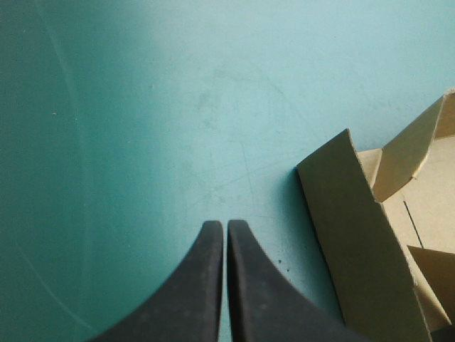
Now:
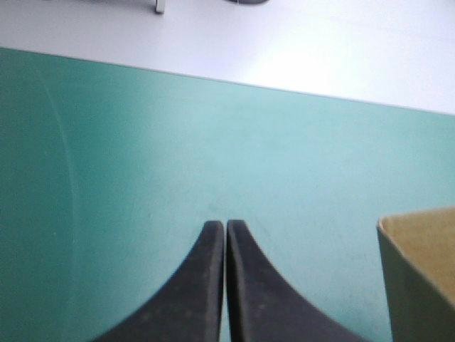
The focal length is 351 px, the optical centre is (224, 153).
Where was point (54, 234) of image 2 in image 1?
[50, 121]
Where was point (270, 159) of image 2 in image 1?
[277, 17]
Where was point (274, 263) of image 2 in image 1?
[288, 128]
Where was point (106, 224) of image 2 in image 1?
[103, 106]
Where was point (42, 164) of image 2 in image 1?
[20, 49]
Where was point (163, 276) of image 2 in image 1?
[173, 152]
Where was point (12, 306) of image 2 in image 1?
[24, 195]
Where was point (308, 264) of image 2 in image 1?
[324, 125]
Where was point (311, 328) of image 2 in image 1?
on the gripper
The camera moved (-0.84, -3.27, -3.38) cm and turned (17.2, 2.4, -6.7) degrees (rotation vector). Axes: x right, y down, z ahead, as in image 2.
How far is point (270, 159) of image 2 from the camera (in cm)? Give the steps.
Match in image 1: (277, 17)
Lens distortion: small
Corrected for the turn = (277, 17) rotated by (-17.2, -2.4, 6.7) degrees = (268, 134)
Parallax in y = 134 - 159 = -25 px
Pixels from centre = 134 - 153 = -19 px
Depth = (focal length * move down - pixels from centre * move ahead) / parallax = (351 * (-3.27) - (-19) * (-3.38)) / (-25) = (-1147.77 - 64.22) / (-25) = -1211.99 / (-25) = 48.5 cm
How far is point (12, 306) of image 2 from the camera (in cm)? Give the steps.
Match in image 1: (24, 195)
Lens distortion: small
Corrected for the turn = (24, 195) rotated by (-17.2, -2.4, 6.7) degrees = (-23, 284)
Parallax in x = -23 - 12 = -35 px
Pixels from centre = -23 - 224 = -247 px
Depth = (focal length * move right - pixels from centre * move ahead) / parallax = (351 * (-0.84) - (-247) * (-3.38)) / (-35) = (-294.84 - 834.86) / (-35) = -1129.7 / (-35) = 32.3 cm
